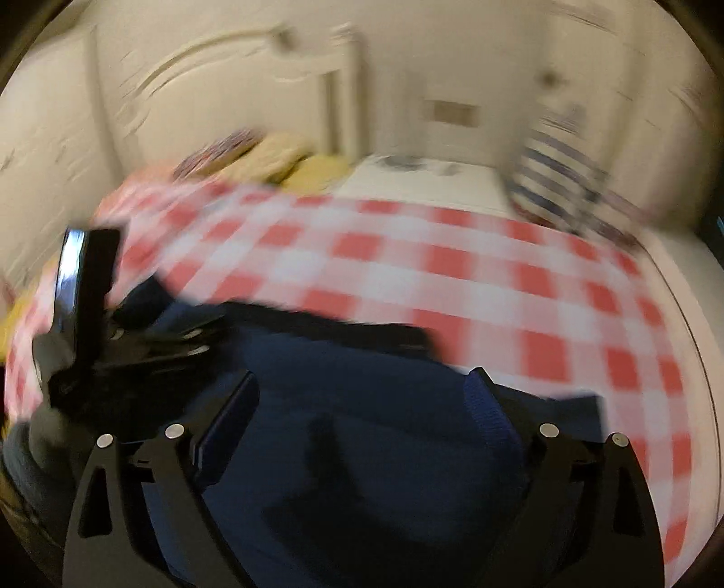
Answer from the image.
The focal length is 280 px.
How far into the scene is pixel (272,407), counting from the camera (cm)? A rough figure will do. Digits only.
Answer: 17
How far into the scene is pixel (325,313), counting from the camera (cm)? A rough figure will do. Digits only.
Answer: 27
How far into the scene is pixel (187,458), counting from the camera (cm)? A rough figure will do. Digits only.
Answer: 6
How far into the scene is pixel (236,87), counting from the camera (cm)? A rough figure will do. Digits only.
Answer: 85
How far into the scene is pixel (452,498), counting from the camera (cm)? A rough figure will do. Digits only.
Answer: 12
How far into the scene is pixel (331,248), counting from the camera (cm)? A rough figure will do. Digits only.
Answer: 34
